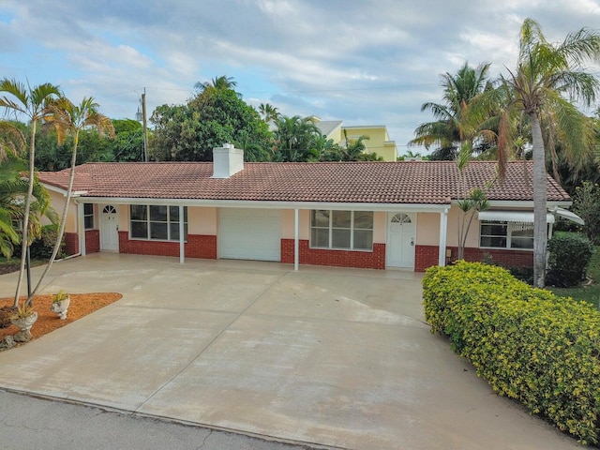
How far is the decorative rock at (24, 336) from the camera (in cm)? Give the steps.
Opposite edges: (13, 336), (32, 336)
Physical size ≈ 33.1 cm
Apparent size = 32 - 13 = 19 px
Focal length ≈ 440 px
Distance from the camera = focal length × physical size / apparent size = 440 × 33.1 / 19 = 766.5 cm
